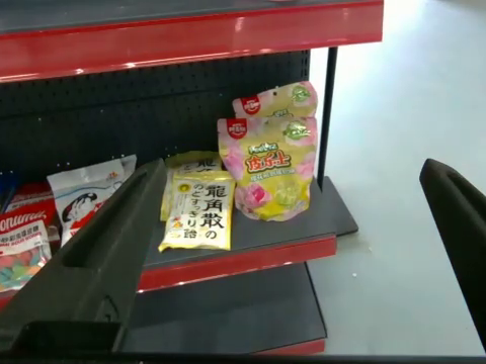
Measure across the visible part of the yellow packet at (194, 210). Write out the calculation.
Actual size ≈ 11.7 cm
Edges: (171, 209), (231, 214)
Size in the image = sqrt((231 - 171)^2 + (214 - 209)^2) = 60 px
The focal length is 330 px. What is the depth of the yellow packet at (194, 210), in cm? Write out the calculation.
Depth = focal length * actual size / size in the image = 330 * 11.7 / 60 = 64.3 cm
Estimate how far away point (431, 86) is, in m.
1.826
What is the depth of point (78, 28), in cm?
29.6
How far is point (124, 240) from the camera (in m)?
0.088
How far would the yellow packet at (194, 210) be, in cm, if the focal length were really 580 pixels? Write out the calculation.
Depth = focal length * actual size / size in the image = 580 * 11.7 / 60 = 113.1 cm
